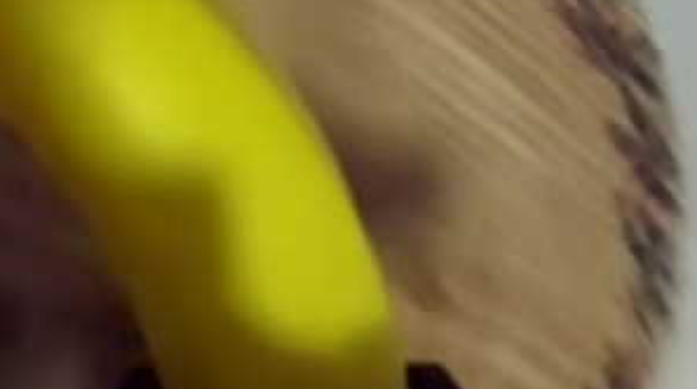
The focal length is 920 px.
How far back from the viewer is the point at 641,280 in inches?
10.37

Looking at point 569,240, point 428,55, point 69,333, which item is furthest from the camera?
point 569,240

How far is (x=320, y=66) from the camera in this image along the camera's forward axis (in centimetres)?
22.3

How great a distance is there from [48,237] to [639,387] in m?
0.179

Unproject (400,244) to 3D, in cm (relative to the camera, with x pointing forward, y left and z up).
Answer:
(23.8, -1.3, -1.3)

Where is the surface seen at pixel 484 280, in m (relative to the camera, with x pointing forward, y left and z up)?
(0.247, -0.037, -0.023)

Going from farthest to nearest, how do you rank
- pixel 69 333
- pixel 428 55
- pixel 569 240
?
pixel 569 240
pixel 428 55
pixel 69 333

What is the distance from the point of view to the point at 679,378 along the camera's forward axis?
288 mm

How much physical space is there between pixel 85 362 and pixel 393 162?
0.301 feet

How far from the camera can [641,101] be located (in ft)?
0.831

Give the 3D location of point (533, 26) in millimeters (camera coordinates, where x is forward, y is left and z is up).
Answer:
(239, -50, 45)

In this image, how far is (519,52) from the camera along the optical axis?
239 millimetres

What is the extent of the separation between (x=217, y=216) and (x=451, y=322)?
0.503 feet

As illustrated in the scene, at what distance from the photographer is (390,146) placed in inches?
9.15

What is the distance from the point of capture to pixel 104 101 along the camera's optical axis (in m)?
0.100

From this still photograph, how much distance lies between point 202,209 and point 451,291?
0.496 ft

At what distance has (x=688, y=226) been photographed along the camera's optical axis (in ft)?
0.914

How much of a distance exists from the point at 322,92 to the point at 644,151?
3.88 inches

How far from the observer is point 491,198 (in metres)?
0.244

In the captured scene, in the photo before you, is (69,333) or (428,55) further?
(428,55)
